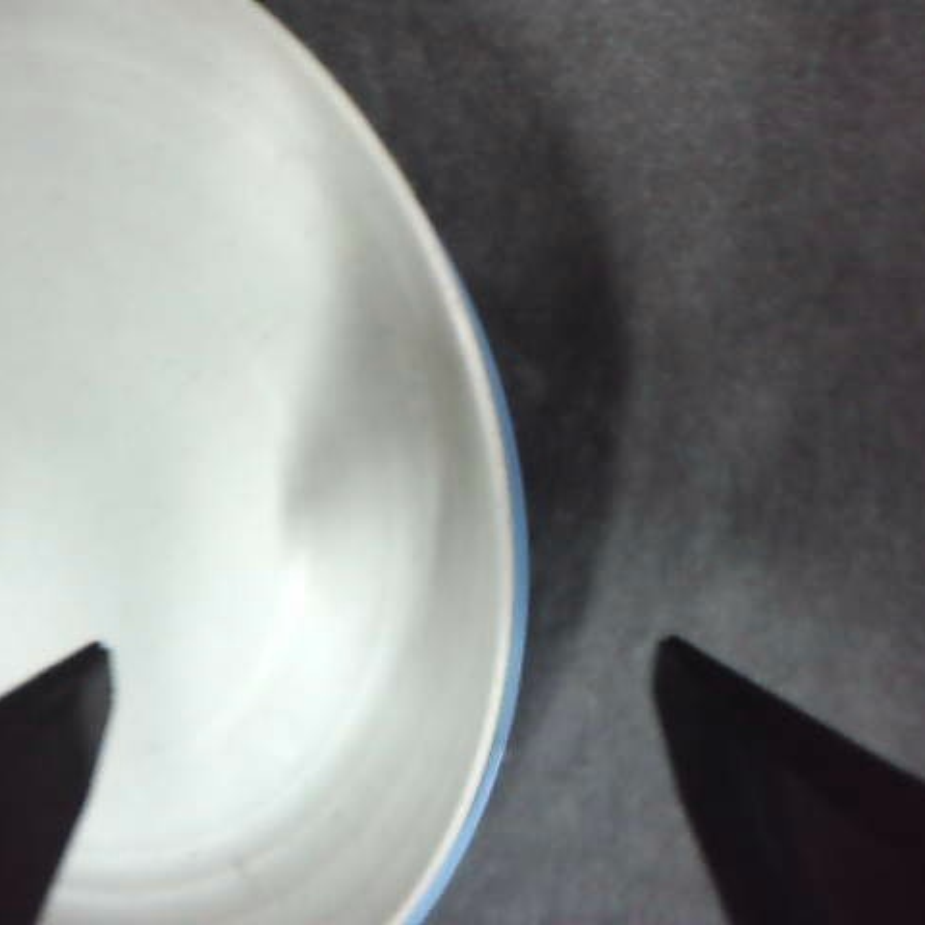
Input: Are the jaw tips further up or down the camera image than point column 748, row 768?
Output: up
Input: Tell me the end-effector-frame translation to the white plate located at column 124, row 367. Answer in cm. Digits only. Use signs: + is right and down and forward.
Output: (-5.3, -2.6, 6.6)
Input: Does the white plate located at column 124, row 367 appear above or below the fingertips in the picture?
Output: above
